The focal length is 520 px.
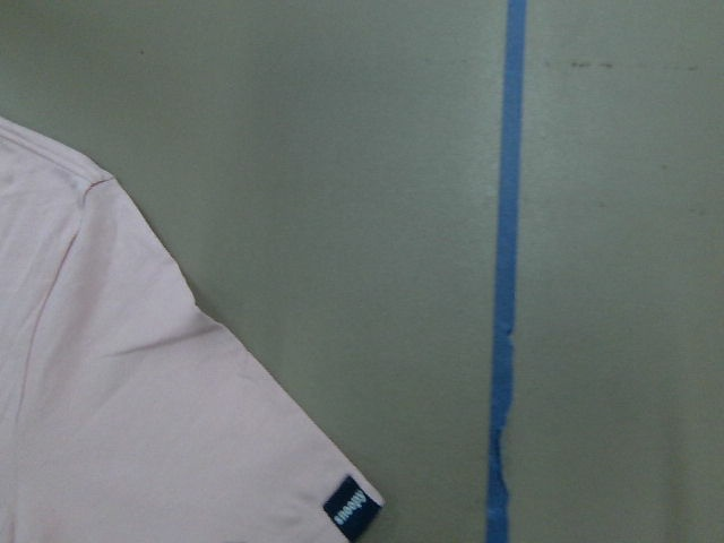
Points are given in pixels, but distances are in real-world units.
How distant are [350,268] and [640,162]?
0.156m

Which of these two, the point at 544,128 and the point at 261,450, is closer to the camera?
the point at 261,450

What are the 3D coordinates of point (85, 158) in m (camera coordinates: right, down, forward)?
(-0.155, -0.062, 0.291)

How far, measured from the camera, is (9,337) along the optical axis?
27.0cm

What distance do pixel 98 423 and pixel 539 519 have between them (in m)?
0.211

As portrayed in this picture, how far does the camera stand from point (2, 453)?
0.254m

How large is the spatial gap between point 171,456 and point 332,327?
9.7 cm

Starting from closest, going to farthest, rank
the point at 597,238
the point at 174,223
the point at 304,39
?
1. the point at 597,238
2. the point at 174,223
3. the point at 304,39

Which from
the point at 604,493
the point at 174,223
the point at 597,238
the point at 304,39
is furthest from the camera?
the point at 304,39

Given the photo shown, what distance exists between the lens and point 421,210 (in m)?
0.268

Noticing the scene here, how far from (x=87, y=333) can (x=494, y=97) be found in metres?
0.245

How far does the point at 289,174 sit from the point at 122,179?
0.305 feet

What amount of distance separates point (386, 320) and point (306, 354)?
1.68 inches

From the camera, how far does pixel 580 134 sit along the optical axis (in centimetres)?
27.0

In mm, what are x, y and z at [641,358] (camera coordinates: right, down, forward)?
(128, 41, 241)

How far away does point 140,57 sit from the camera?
306 millimetres

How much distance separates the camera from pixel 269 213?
10.83 inches

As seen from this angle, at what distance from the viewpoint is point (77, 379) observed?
10.29 inches

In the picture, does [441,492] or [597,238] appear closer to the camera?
[441,492]

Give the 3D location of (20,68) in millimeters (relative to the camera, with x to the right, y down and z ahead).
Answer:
(-205, -120, 311)

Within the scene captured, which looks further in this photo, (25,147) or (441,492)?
(25,147)

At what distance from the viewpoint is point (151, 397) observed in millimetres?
256

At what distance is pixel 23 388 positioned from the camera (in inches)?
10.33
